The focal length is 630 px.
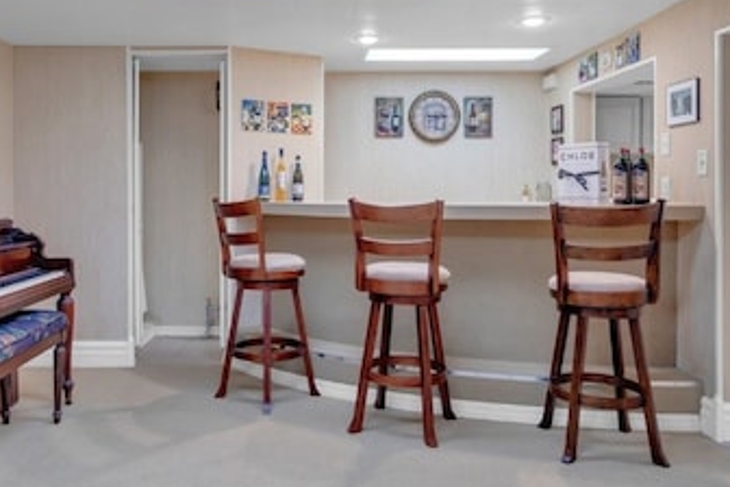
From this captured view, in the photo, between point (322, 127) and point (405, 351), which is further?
point (322, 127)

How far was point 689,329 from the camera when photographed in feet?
11.2

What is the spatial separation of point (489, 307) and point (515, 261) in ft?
0.92

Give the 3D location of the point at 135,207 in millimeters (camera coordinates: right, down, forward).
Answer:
(-1614, -255, 4247)

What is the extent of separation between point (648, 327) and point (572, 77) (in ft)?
7.57

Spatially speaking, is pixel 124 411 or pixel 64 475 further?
pixel 124 411

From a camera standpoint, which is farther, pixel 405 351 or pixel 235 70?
pixel 235 70

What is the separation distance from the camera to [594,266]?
3560 millimetres

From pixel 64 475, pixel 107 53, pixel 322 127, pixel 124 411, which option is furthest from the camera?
pixel 322 127

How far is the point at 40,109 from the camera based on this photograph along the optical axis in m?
4.05

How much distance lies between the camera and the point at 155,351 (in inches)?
182

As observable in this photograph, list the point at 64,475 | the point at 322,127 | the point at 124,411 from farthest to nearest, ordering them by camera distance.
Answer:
the point at 322,127, the point at 124,411, the point at 64,475

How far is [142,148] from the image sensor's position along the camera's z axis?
194 inches

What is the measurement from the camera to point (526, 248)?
11.2ft

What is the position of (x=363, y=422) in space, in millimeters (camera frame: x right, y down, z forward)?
(-22, 882, 3212)

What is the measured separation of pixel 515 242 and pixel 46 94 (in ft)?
10.5

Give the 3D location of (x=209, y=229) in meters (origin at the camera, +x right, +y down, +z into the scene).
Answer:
(-1.29, -0.12, 5.05)

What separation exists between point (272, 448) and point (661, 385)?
75.8 inches

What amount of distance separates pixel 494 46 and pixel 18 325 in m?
3.58

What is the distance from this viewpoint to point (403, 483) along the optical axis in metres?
2.58

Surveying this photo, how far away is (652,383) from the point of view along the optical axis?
3319mm

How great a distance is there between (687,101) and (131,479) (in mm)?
3240

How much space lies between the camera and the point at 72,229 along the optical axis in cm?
415
